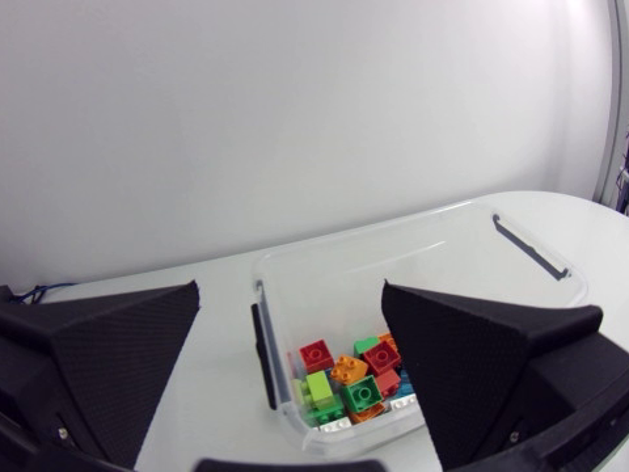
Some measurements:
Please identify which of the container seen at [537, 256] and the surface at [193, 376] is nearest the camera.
The container seen at [537, 256].

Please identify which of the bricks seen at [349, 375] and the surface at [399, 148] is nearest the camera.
The bricks seen at [349, 375].

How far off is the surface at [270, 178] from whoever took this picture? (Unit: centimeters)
52.7 cm.

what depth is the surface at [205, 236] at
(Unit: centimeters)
54.9 cm.

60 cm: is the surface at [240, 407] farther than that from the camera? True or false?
False.

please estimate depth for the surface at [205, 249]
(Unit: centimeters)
56.4 cm.

